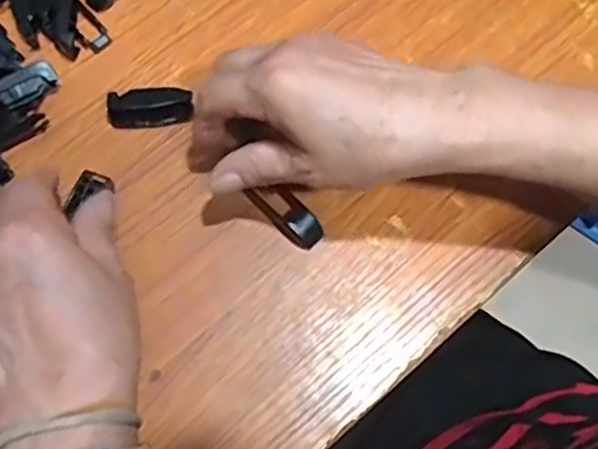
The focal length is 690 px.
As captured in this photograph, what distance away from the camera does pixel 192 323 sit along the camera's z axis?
37.1 centimetres

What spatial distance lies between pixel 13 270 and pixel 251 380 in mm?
140

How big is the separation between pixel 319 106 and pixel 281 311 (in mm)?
122

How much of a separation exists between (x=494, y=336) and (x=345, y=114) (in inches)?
11.23

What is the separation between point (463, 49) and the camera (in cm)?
42.5

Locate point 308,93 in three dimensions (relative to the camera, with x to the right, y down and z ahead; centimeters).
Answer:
(0.4, -5.9, 30.7)

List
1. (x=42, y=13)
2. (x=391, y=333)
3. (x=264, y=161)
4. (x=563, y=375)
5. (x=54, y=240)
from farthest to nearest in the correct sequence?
(x=563, y=375) → (x=42, y=13) → (x=391, y=333) → (x=264, y=161) → (x=54, y=240)

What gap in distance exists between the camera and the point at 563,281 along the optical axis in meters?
0.972

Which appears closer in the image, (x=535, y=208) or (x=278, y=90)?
(x=278, y=90)

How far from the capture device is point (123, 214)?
1.269ft

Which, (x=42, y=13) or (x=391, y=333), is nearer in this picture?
(x=391, y=333)

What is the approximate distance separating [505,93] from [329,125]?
0.259ft

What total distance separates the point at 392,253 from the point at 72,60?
226 millimetres

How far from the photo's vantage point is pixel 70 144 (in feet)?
1.304

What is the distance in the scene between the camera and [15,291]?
0.278m

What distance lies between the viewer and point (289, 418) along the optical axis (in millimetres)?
355

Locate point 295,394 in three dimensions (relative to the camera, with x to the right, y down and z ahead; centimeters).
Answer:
(-0.2, 8.9, 36.0)

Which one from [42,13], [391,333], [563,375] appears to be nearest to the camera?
[391,333]

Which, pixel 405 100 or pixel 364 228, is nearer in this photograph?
pixel 405 100

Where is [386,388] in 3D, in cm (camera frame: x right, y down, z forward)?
(4.6, 8.6, 36.5)

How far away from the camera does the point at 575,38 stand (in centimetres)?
43.2

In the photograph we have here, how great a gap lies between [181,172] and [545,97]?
198 millimetres

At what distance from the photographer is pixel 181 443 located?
0.347 meters
